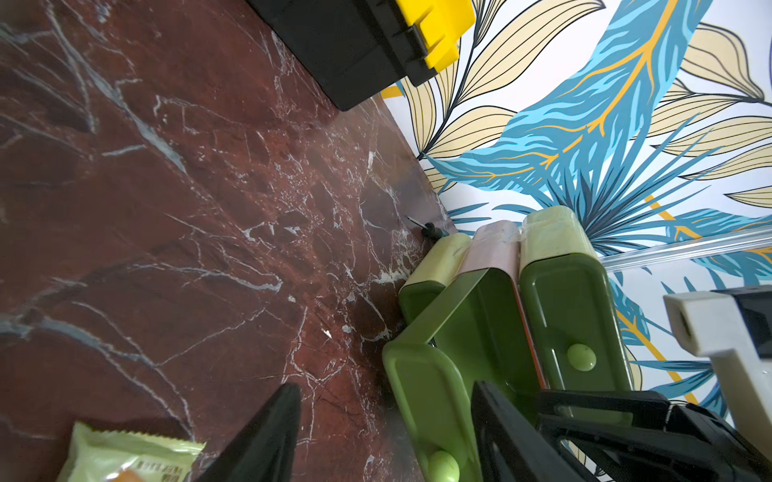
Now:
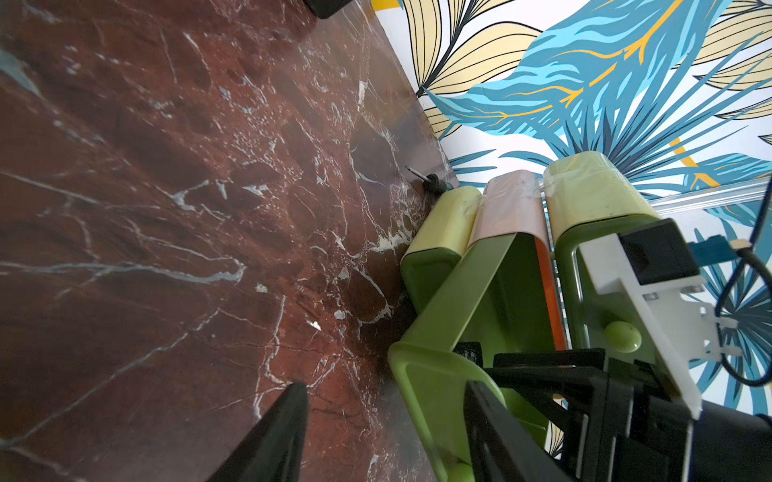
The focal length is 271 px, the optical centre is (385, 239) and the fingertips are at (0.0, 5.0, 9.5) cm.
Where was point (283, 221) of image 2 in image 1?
[309, 252]
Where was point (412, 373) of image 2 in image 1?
[400, 367]
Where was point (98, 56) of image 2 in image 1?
[213, 149]
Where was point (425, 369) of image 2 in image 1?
[408, 361]
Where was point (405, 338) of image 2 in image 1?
[395, 340]
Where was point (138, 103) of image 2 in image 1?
[230, 175]
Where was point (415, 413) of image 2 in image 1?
[403, 406]
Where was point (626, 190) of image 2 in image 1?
[574, 235]
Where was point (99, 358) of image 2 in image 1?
[199, 326]
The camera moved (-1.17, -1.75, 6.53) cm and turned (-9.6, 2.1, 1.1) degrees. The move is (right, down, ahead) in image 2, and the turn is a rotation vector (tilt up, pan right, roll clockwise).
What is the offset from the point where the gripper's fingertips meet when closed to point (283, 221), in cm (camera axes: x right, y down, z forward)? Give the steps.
Match in image 1: (309, 252)
Lens distortion: small, but non-square pixels can throw off triangulation
Estimated depth ~ 18.4 cm
Right of the camera = (x - centre x) * depth / focal length = (283 - 385) * 18.4 / 271 = -6.9 cm
Down from the camera = (y - centre y) * depth / focal length = (221 - 239) * 18.4 / 271 = -1.2 cm
From the fingertips = (right, down, depth) - fingertips = (-6.9, -1.2, 18.4) - (0.0, 5.0, 9.5) = (-6.9, -6.2, 8.9) cm
Between the fingers? no
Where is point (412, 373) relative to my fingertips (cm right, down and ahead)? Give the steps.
Match in image 1: (400, 367)
Lens distortion: small
Corrected for the turn = (400, 367) rotated by (9.6, -2.1, -1.1) degrees = (391, 315)
Shift in y = 315 - 373 = -58 px
Pixels from centre = 315 - 239 = 76 px
Depth = (focal length * move down - pixels from centre * move ahead) / shift = (271 * (-1.75) - 76 * 6.53) / (-58) = (-474.25 - 496.28) / (-58) = -970.53 / (-58) = 16.7 cm
Right of the camera ~ 1.7 cm
Down from the camera ~ 7.7 cm
From the fingertips = (right, down, depth) - fingertips = (1.7, 7.7, 16.7) - (0.0, 5.0, 9.5) = (1.7, 2.7, 7.2) cm
Between the fingers? no
